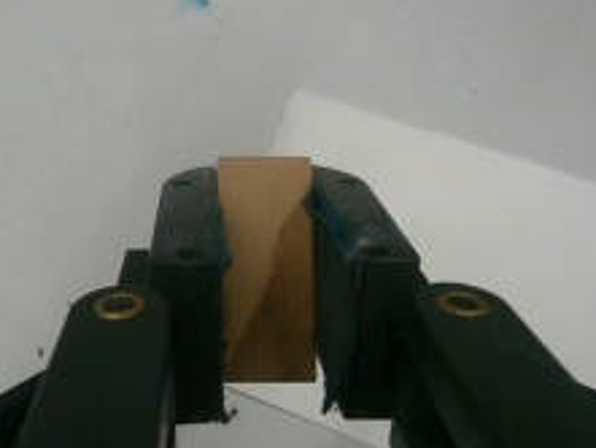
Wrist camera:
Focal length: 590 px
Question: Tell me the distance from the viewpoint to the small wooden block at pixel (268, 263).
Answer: That's 104 mm.

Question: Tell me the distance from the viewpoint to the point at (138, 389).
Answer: That's 61 mm.

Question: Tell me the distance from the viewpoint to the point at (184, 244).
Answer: That's 85 mm.

